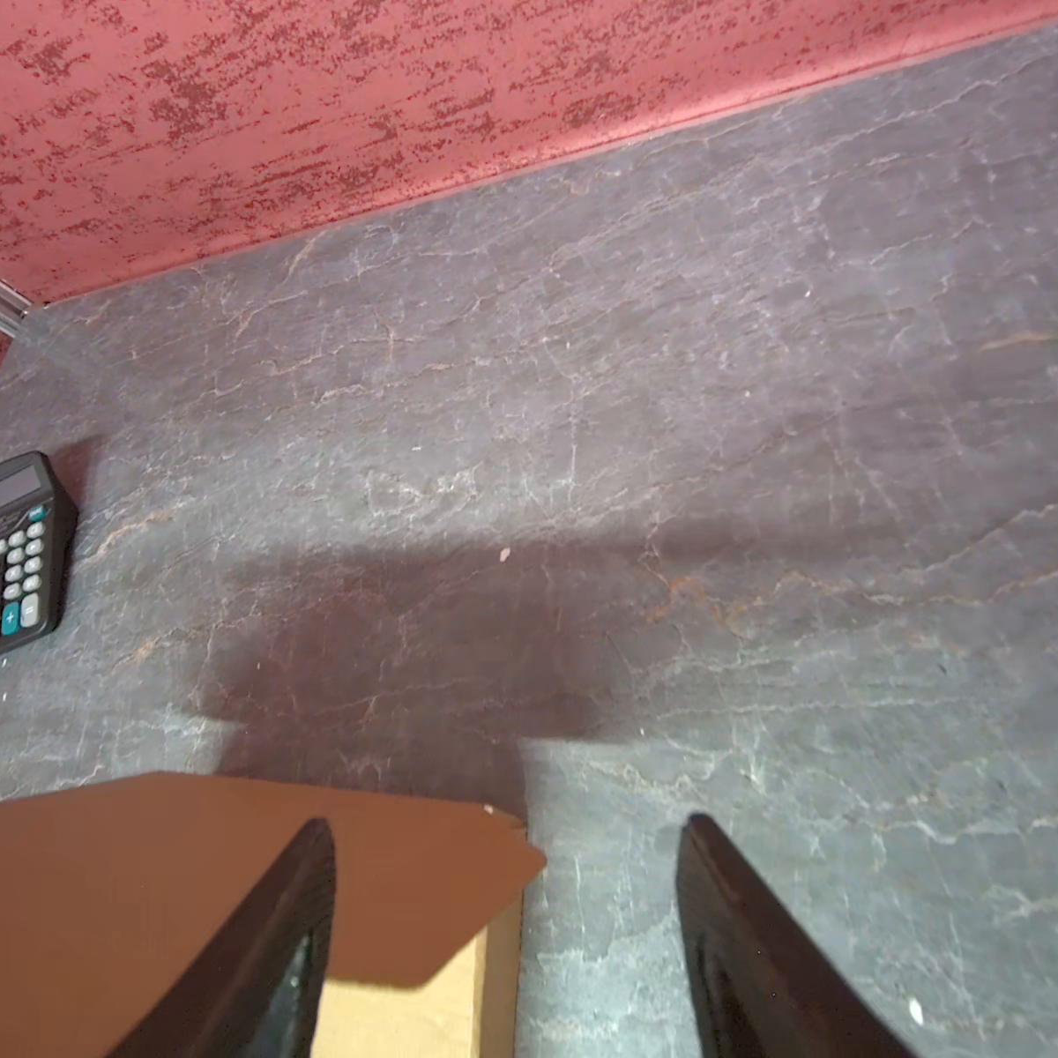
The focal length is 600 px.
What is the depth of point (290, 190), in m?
0.527
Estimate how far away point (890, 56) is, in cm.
35.4
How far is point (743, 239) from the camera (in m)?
0.344
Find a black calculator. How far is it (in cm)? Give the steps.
Pixel: (10, 509)
Endpoints: (11, 649), (12, 459)
Size in pixels = sqrt((12 - 11)^2 + (649 - 459)^2) = 190 px
Physical size: about 14.9 cm
Depth = focal length * physical size / size in pixels = 600 * 14.9 / 190 = 47.1 cm
